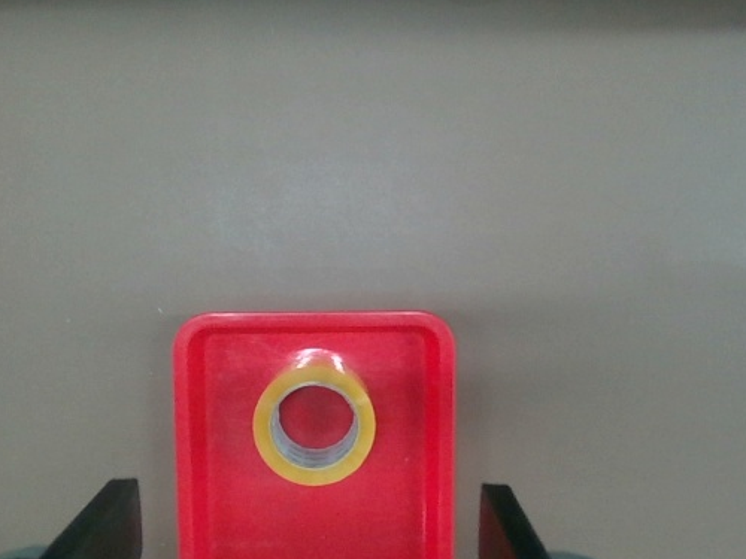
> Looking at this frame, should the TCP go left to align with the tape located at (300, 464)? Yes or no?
yes
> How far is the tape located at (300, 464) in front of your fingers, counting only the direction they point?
356 mm
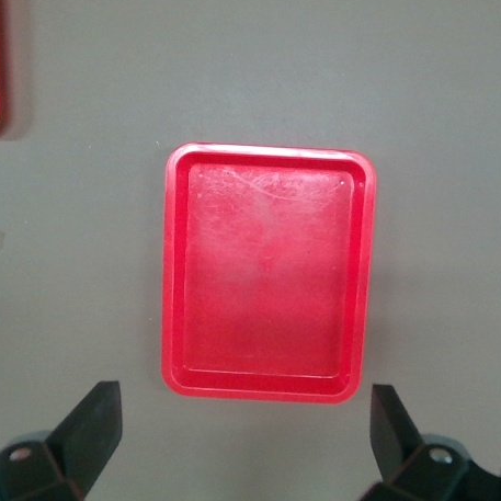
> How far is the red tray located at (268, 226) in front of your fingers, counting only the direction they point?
410 mm
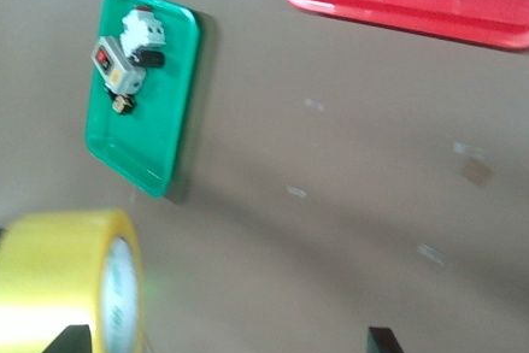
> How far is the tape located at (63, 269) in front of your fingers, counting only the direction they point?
39 mm
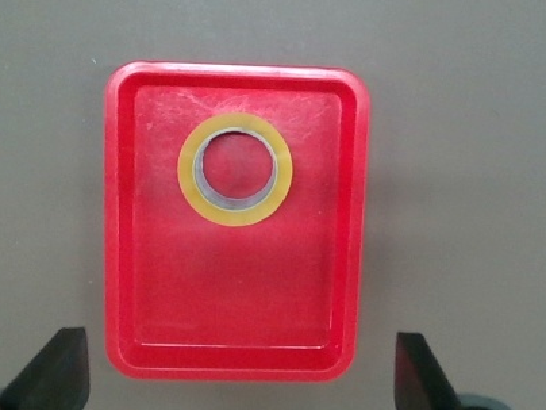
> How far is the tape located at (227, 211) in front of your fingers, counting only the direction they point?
349 mm
